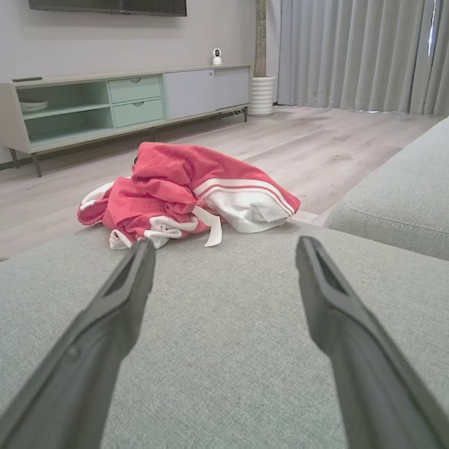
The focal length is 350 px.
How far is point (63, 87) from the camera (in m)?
2.070
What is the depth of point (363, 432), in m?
0.061
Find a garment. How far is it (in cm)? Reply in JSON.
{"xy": [183, 193], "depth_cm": 40.5}
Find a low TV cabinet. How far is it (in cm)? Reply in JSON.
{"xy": [119, 103], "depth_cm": 223.1}
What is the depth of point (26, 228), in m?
1.381
